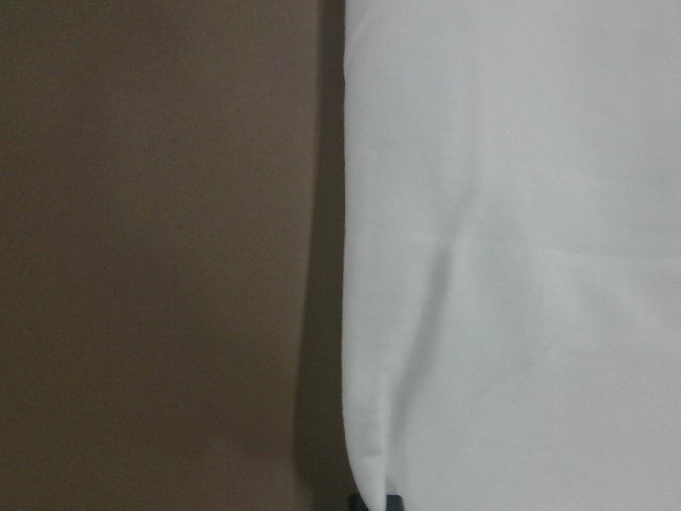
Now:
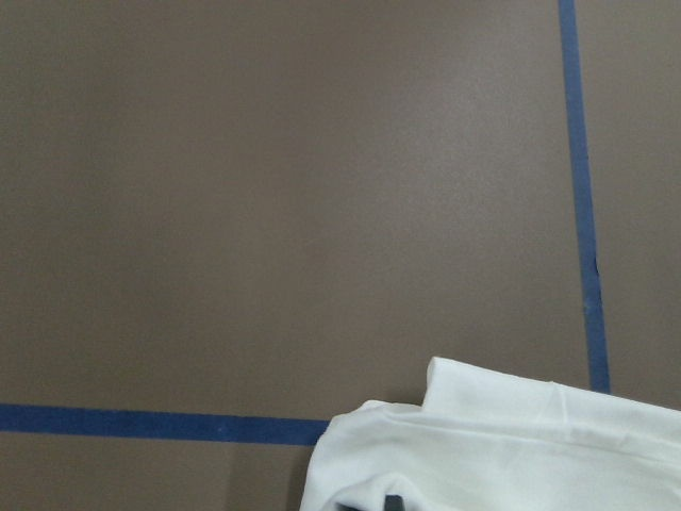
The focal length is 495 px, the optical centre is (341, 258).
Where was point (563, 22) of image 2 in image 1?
out of view
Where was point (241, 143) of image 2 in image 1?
out of view
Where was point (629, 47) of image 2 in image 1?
out of view
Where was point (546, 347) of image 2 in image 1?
out of view
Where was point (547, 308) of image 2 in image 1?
out of view
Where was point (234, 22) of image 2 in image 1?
out of view
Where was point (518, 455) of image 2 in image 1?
out of view
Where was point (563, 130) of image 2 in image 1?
out of view
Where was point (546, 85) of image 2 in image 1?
out of view
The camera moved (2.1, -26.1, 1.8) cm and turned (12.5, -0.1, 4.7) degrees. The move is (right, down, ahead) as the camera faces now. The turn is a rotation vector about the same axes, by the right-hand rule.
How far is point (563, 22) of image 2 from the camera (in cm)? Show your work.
Match in image 1: out of view, so can't triangulate
Depth ≈ 27.2 cm
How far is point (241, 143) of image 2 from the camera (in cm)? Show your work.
Match in image 1: out of view, so can't triangulate
Depth ≈ 22.5 cm
